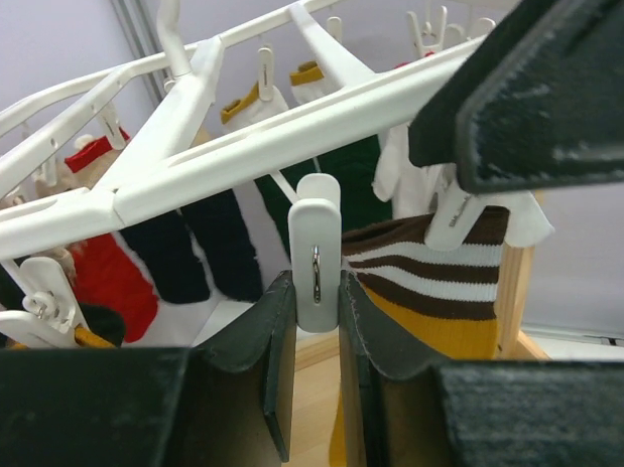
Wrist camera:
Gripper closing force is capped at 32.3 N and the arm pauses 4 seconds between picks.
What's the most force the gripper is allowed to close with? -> 32.3 N
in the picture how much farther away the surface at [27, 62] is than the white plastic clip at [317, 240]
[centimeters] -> 32 centimeters.
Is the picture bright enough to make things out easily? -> Yes, it's well lit
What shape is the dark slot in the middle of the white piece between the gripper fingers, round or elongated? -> Elongated
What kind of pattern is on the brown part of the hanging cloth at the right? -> White horizontal stripes
